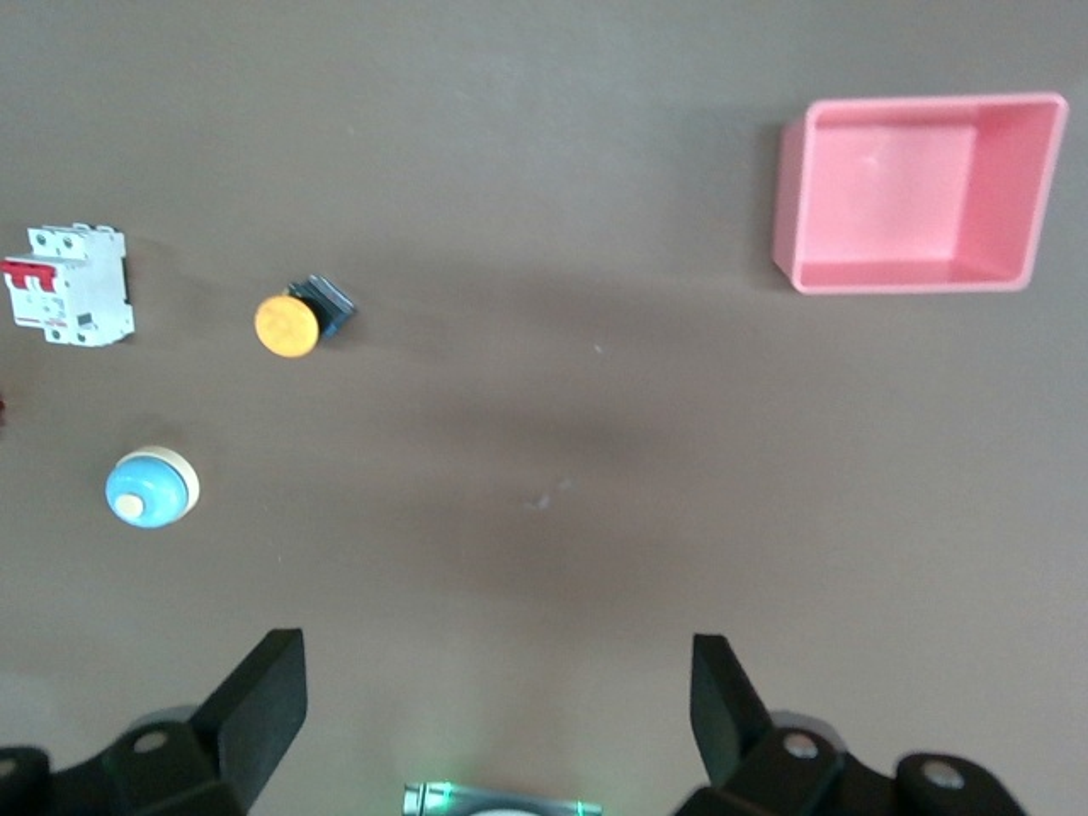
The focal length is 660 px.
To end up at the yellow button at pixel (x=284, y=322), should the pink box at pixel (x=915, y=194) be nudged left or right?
left
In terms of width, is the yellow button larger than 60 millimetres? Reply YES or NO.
NO
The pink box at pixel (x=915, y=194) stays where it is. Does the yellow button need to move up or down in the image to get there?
up
